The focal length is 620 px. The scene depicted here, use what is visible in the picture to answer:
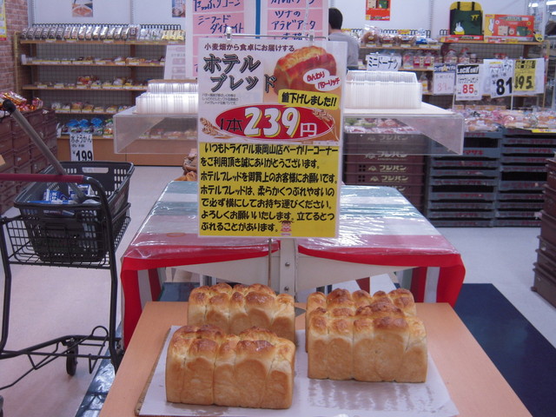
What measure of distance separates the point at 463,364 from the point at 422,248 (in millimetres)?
542

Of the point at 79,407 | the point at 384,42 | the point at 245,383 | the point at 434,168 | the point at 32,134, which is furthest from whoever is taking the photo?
the point at 384,42

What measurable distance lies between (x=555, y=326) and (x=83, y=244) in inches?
117

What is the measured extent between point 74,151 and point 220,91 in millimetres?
7428

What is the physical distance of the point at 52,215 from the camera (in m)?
2.38

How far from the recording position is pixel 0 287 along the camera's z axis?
4.36 metres

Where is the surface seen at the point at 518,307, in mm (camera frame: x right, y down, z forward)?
(1610, 667, 4184)

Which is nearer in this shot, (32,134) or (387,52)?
(32,134)

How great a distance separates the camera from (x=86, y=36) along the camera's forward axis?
845 cm

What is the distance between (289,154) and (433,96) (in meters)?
7.72

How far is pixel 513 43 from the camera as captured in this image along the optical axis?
833 centimetres

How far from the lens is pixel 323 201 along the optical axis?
191 cm

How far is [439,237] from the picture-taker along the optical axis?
2.32 metres

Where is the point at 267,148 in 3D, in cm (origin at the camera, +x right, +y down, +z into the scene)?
(-3, -18, 186)

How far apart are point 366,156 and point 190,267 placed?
3.95 meters

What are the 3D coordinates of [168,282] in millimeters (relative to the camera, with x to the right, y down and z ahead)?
(-504, 343, 2887)

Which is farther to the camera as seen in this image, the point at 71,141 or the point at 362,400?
the point at 71,141

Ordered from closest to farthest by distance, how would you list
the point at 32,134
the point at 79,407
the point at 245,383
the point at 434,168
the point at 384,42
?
the point at 245,383 → the point at 32,134 → the point at 79,407 → the point at 434,168 → the point at 384,42

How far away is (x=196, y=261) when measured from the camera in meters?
2.17

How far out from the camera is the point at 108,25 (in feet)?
29.2

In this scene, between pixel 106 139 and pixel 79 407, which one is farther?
pixel 106 139

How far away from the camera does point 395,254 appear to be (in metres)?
2.16

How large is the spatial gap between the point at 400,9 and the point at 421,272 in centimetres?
737
